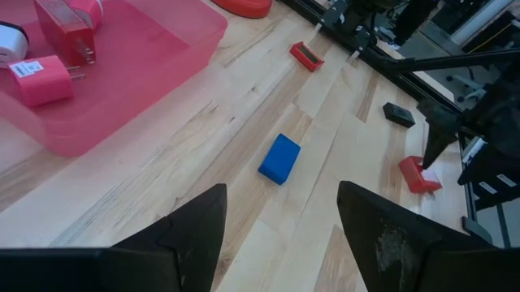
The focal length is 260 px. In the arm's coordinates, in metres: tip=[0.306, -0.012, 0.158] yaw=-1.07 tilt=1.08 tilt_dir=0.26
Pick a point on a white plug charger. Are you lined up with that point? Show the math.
White plug charger: pixel (17, 55)
Where the gripper would land if lowered straight down: (193, 281)
Error right in the picture ≈ -0.210 m
Error up in the picture ≈ 0.178 m
Picture right, in the arm's axes = (cos(yaw), sin(yaw)) = (cos(-1.07), sin(-1.07)) = (0.480, -0.877)
Picture up, in the arm's axes = (-sin(yaw), cos(yaw)) = (0.877, 0.480)
Move = error right × picture right + error up × picture up = -0.210 × (0.480, -0.877) + 0.178 × (0.877, 0.480) = (0.055, 0.270) m
New position = tip + move = (0.306, -0.012) + (0.055, 0.270) = (0.361, 0.258) m
Distance to move = √(0.055² + 0.270²) = 0.276 m
Lined up (within 0.02 m)? 0.276 ≥ 0.02, so no
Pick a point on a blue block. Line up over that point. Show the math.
Blue block: pixel (277, 165)
Where the gripper would land if lowered straight down: (193, 281)
Error right in the picture ≈ 0.076 m
Error up in the picture ≈ 0.132 m
Picture right, in the arm's axes = (cos(yaw), sin(yaw)) = (cos(-1.07), sin(-1.07)) = (0.480, -0.877)
Picture up, in the arm's axes = (-sin(yaw), cos(yaw)) = (0.877, 0.480)
Move = error right × picture right + error up × picture up = 0.076 × (0.480, -0.877) + 0.132 × (0.877, 0.480) = (0.152, -0.003) m
New position = tip + move = (0.306, -0.012) + (0.152, -0.003) = (0.458, -0.015) m
Distance to move = √(0.152² + (-0.003)²) = 0.152 m
Lined up to begin with (within 0.02 m)? 0.152 ≥ 0.02, so no
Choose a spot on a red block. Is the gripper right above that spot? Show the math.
Red block: pixel (421, 178)
Where the gripper would land if lowered straight down: (193, 281)
Error right in the picture ≈ 0.335 m
Error up in the picture ≈ 0.175 m
Picture right, in the arm's axes = (cos(yaw), sin(yaw)) = (cos(-1.07), sin(-1.07)) = (0.480, -0.877)
Picture up, in the arm's axes = (-sin(yaw), cos(yaw)) = (0.877, 0.480)
Move = error right × picture right + error up × picture up = 0.335 × (0.480, -0.877) + 0.175 × (0.877, 0.480) = (0.314, -0.210) m
New position = tip + move = (0.306, -0.012) + (0.314, -0.210) = (0.620, -0.222) m
Distance to move = √(0.314² + (-0.210)²) = 0.378 m
Lined up (within 0.02 m)? 0.378 ≥ 0.02, so no
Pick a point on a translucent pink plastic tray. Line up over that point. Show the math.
Translucent pink plastic tray: pixel (159, 36)
Where the gripper would land if lowered straight down: (193, 281)
Error right in the picture ≈ -0.107 m
Error up in the picture ≈ 0.316 m
Picture right, in the arm's axes = (cos(yaw), sin(yaw)) = (cos(-1.07), sin(-1.07)) = (0.480, -0.877)
Picture up, in the arm's axes = (-sin(yaw), cos(yaw)) = (0.877, 0.480)
Move = error right × picture right + error up × picture up = -0.107 × (0.480, -0.877) + 0.316 × (0.877, 0.480) = (0.226, 0.246) m
New position = tip + move = (0.306, -0.012) + (0.226, 0.246) = (0.532, 0.234) m
Distance to move = √(0.226² + 0.246²) = 0.334 m
Lined up to begin with (within 0.02 m)? 0.334 ≥ 0.02, so no
